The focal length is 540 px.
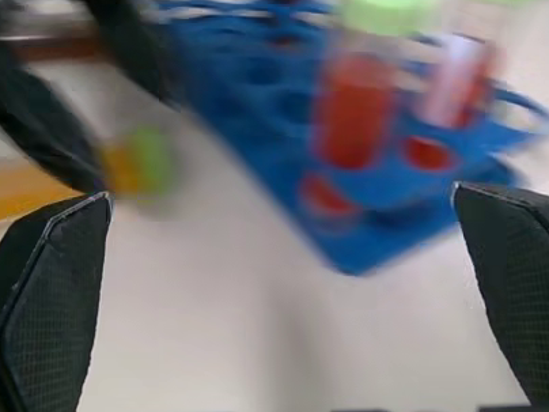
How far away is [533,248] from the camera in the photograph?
7.9 centimetres

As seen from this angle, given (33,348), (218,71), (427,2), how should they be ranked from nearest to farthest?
(33,348) → (427,2) → (218,71)

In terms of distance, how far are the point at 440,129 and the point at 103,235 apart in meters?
0.191

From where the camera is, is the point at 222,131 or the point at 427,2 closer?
the point at 427,2

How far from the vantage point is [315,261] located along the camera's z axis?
0.243 m

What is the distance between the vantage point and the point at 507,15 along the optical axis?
0.697ft

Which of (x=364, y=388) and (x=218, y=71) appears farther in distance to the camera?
(x=218, y=71)

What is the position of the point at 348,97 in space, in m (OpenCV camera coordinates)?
(0.027, -0.040, 0.201)

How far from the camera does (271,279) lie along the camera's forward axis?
23.2cm

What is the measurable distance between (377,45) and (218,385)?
0.131 m

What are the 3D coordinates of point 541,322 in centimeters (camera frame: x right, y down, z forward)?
(3.7, 1.6, 7.8)

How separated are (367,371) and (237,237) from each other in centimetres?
8.2

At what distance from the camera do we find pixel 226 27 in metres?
0.298

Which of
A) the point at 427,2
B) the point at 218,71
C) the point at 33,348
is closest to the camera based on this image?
the point at 33,348

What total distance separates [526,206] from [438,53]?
172 mm

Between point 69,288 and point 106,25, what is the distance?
0.620ft

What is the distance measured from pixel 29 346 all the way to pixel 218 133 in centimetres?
23.8

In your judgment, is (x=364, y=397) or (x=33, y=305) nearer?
(x=33, y=305)

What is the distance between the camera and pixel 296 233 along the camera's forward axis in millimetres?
254

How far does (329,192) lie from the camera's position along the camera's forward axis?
0.228 metres

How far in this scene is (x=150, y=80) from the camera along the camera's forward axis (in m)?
0.241

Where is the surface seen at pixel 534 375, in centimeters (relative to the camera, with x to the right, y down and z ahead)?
(3.7, 2.4, 7.9)

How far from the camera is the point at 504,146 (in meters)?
0.246
